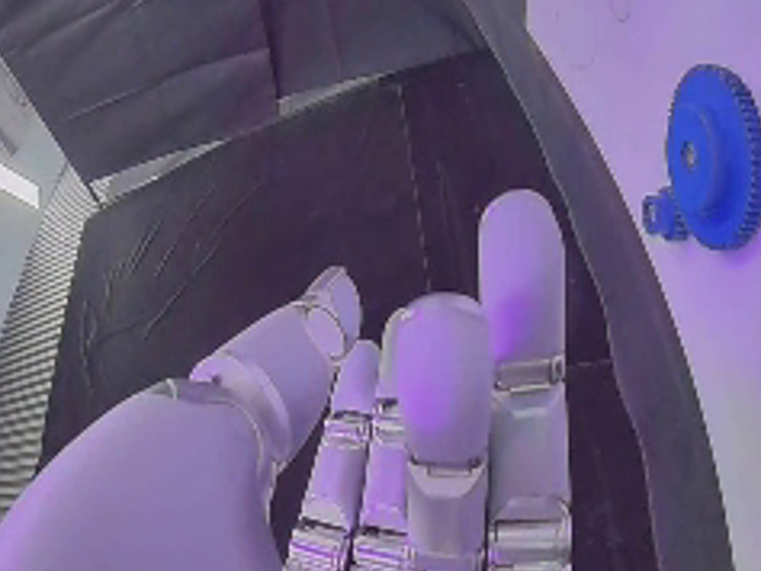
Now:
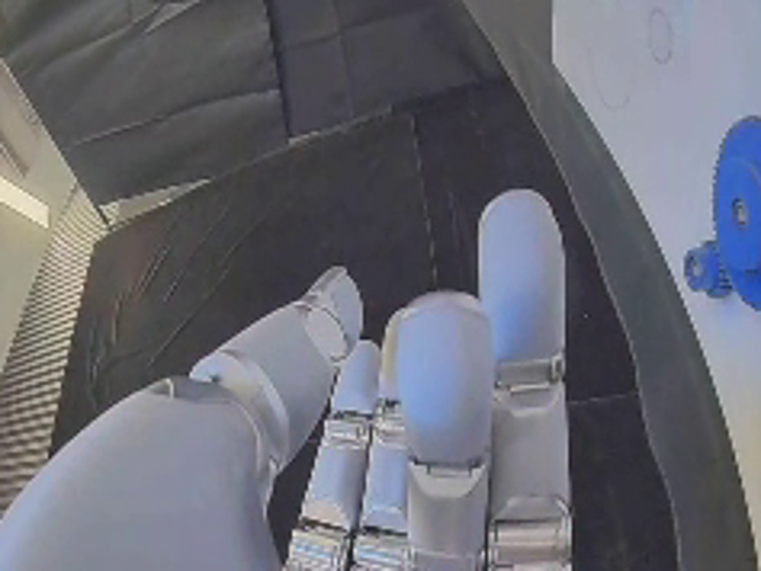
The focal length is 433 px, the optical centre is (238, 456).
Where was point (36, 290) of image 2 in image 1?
[27, 270]
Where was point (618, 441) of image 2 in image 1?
[604, 404]
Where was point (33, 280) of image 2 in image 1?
[24, 261]
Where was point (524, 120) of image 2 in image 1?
[512, 89]
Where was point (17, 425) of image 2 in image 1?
[12, 404]
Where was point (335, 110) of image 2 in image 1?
[323, 82]
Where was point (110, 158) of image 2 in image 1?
[99, 133]
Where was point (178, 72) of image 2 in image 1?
[165, 47]
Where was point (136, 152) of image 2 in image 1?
[125, 128]
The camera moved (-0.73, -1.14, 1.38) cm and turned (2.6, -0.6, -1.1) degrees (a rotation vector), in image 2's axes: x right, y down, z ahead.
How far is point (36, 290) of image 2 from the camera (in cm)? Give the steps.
In image 1: (27, 270)
Lens distortion: too large to triangulate
Estimated depth ≈ 160.8 cm
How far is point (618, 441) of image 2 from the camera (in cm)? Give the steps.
In image 1: (604, 404)
Lens distortion: too large to triangulate
Estimated depth ≈ 54.7 cm
